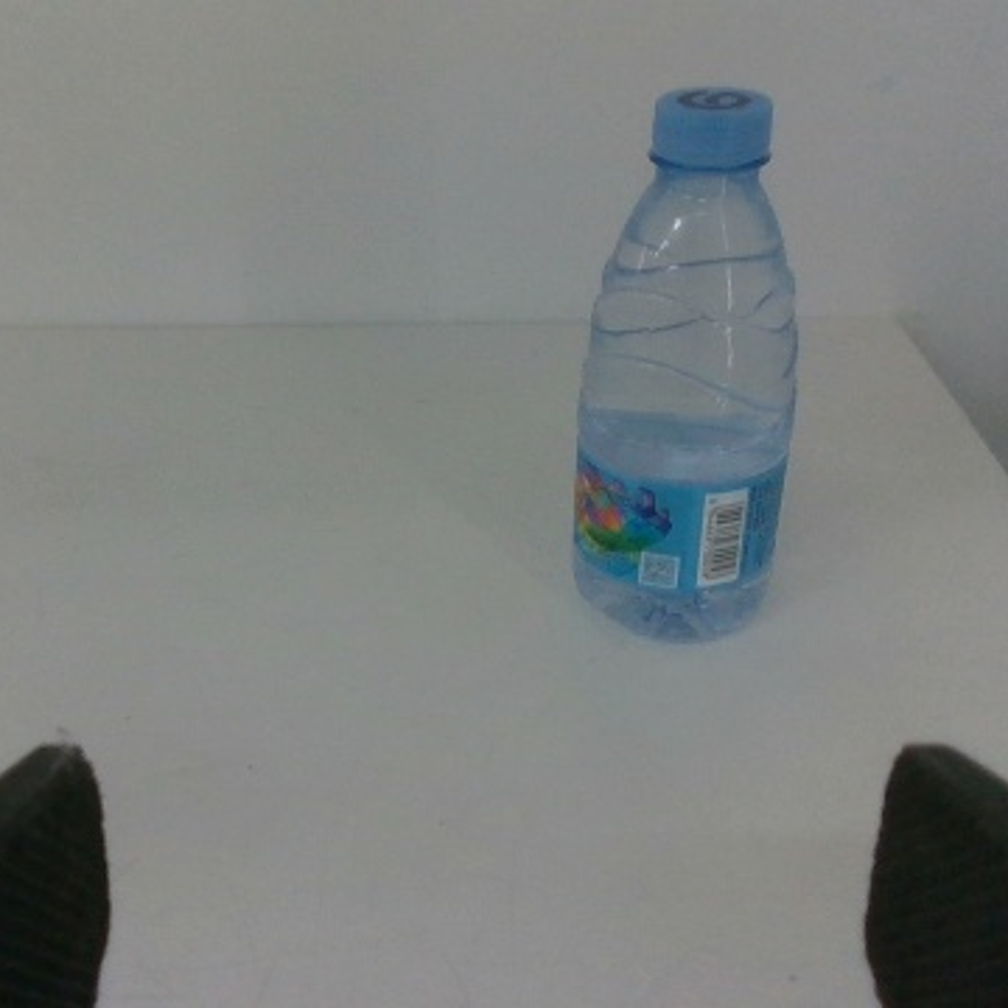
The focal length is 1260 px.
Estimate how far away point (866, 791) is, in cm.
34.7
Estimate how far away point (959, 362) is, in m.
0.631
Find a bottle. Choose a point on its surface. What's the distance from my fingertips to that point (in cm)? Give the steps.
Where the fingertips would meet: at (482, 853), depth ≈ 11.9 cm
Bottle: at (687, 393), depth ≈ 35.8 cm
Forward = object depth - fingertip depth = 35.8 - 11.9 = 23.9 cm
Right of the fingertips ≈ 7.3 cm
Down from the fingertips ≈ -6.6 cm
Straight-line distance = √(forward² + right² + down²) = √(23.9² + 7.3² + (-6.6)²) = 25.8 cm
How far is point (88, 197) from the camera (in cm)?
59.7
